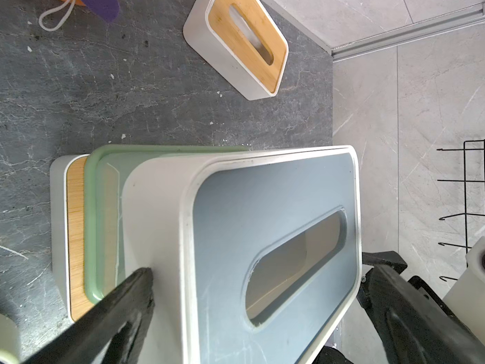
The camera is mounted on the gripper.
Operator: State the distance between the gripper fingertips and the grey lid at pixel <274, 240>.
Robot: roughly 31 mm
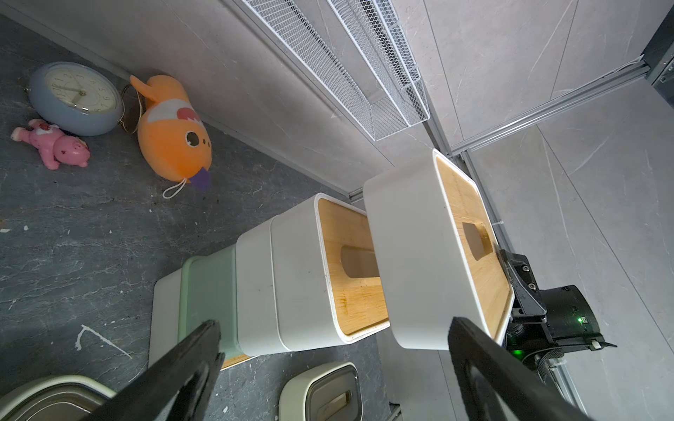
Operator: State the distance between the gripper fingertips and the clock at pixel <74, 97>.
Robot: roughly 440 mm
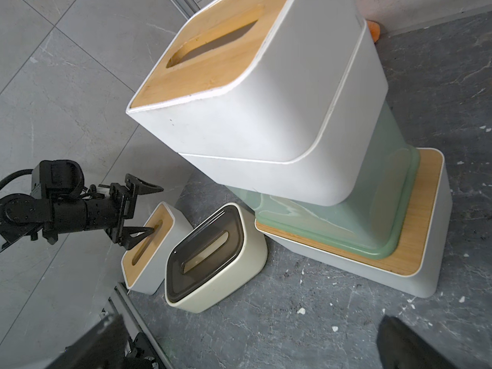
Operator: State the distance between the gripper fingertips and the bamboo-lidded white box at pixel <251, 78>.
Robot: roughly 98 mm
